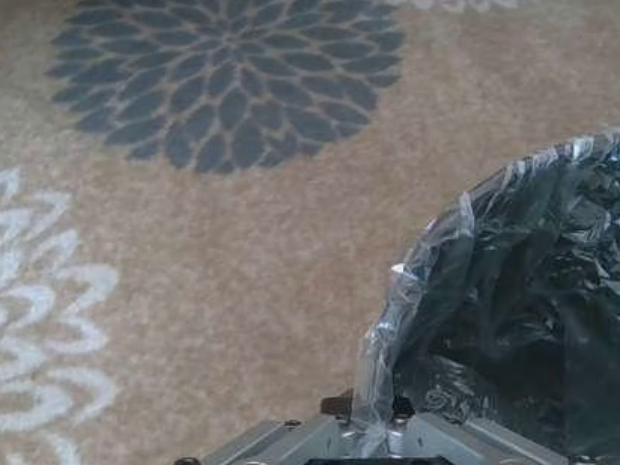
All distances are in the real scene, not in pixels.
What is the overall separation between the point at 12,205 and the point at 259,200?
0.216 metres

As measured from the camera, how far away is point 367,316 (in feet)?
1.525

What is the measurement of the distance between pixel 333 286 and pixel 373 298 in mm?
34

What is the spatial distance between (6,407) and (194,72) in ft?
1.203

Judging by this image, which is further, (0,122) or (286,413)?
(0,122)

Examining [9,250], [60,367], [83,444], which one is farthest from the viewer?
[9,250]

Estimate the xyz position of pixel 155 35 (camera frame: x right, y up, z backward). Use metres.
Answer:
(-0.166, 0.212, -0.662)

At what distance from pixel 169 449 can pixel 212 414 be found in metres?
0.037

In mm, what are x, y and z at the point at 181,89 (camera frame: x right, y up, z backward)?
(-129, 143, -614)

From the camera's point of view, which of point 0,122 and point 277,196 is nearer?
point 277,196

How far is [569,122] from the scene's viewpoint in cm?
58.4

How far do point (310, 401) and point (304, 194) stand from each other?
19.0cm

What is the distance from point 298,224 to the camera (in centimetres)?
51.6

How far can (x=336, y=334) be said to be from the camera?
0.456m

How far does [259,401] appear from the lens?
0.426m

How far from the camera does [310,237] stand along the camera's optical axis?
509 mm

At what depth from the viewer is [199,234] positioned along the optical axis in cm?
51.2

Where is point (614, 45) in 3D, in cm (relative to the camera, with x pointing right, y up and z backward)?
(33.6, 20.5, -65.1)

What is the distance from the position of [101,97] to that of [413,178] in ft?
1.051

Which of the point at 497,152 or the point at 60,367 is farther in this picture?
the point at 497,152

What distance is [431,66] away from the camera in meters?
0.631

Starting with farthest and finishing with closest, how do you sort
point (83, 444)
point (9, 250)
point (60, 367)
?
point (9, 250)
point (60, 367)
point (83, 444)

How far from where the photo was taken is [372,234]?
20.08 inches
